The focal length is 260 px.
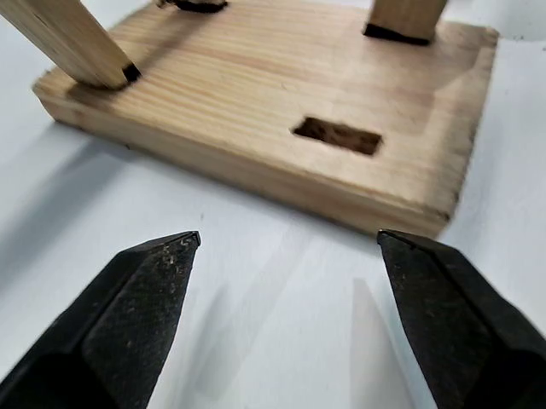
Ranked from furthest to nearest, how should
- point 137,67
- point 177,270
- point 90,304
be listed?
point 137,67 → point 177,270 → point 90,304

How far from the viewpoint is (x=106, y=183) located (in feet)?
0.52

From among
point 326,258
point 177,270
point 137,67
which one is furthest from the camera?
point 137,67

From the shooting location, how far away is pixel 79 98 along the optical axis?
0.525ft

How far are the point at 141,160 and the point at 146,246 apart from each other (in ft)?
0.37

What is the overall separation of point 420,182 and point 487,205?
4.2 cm

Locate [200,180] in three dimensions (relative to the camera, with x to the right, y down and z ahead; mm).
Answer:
(-47, -24, 153)

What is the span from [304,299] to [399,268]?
0.04 metres

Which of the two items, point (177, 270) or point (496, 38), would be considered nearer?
point (177, 270)

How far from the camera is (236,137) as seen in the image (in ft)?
0.42

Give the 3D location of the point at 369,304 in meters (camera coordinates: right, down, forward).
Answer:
(0.038, 0.036, 0.110)

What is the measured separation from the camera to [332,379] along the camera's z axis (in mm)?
97

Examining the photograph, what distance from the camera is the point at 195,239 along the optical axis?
9.8 centimetres

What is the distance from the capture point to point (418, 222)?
0.11 metres

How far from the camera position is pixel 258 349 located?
0.344 feet

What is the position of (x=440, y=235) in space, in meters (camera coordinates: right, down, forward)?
(0.071, 0.007, 0.115)

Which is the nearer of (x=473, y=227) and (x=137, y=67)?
(x=473, y=227)

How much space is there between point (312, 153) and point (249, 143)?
0.103ft

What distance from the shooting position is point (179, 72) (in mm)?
163

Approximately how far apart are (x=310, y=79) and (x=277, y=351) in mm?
141

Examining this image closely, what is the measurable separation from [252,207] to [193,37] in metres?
0.14

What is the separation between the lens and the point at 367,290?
0.11m
